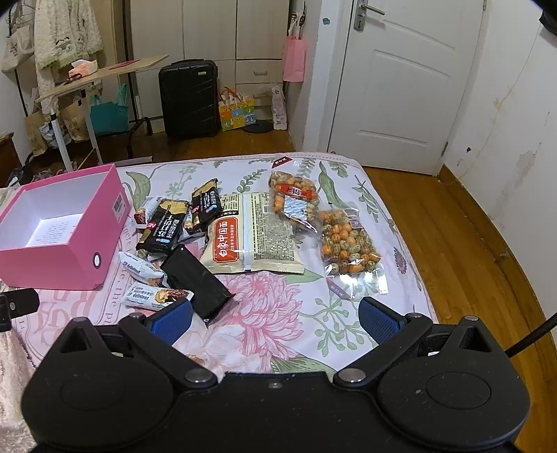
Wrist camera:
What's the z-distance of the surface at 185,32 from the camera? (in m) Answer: It's about 1.198 m away.
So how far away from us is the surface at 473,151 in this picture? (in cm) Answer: Somewhere near 116.1 cm.
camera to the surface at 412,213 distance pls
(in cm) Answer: About 125.5 cm.
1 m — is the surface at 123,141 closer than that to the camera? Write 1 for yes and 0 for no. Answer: 0
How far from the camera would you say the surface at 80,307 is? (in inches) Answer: 12.5 in or so.
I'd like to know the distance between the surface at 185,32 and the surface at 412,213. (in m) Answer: Looks like 1.786 m.
